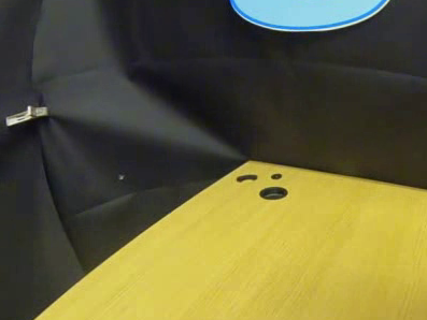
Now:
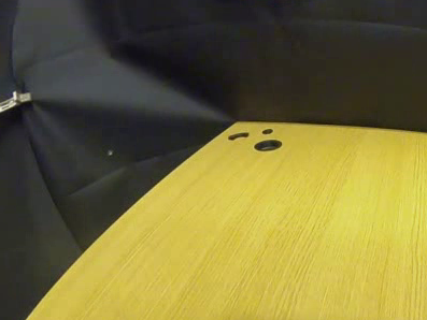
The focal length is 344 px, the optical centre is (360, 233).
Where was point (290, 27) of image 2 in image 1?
[305, 69]
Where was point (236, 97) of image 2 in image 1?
[248, 135]
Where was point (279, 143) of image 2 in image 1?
[285, 191]
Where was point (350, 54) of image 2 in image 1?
[364, 103]
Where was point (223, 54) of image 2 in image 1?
[236, 91]
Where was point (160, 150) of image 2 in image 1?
[170, 181]
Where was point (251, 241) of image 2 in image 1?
[228, 302]
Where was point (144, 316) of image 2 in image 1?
out of view
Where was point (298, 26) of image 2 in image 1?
[312, 69]
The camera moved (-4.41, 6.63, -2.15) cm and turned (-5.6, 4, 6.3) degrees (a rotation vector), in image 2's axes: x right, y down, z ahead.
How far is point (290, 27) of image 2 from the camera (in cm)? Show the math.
Same point in image 1: (305, 69)
Lens distortion: too large to triangulate
Estimated depth ~ 52.0 cm
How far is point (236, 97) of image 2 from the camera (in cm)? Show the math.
Same point in image 1: (248, 135)
Lens distortion: too large to triangulate
Estimated depth ~ 66.4 cm
